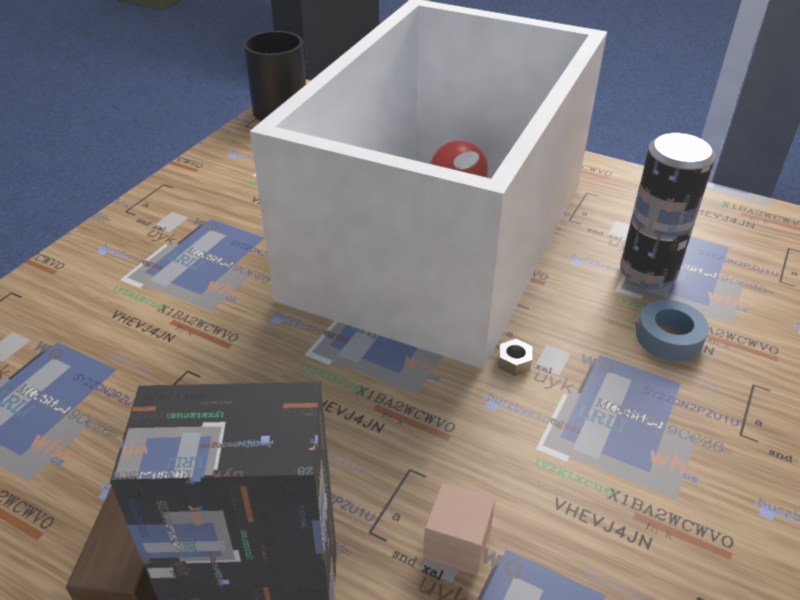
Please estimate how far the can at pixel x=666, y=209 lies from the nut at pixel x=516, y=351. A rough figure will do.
The distance is about 0.17 m.

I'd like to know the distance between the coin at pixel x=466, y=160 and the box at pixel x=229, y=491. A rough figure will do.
Close to 0.47 m.

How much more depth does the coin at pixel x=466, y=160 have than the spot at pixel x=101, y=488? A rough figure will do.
The coin at pixel x=466, y=160 sits 0.21 m further back.

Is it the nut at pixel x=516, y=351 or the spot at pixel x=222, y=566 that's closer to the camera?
The spot at pixel x=222, y=566, by the look of it.

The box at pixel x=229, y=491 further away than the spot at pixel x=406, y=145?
no

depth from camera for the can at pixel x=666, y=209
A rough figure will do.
Approximately 0.64 m.

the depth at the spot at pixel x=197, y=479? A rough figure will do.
About 0.35 m from the camera.

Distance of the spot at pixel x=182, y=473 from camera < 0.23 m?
no

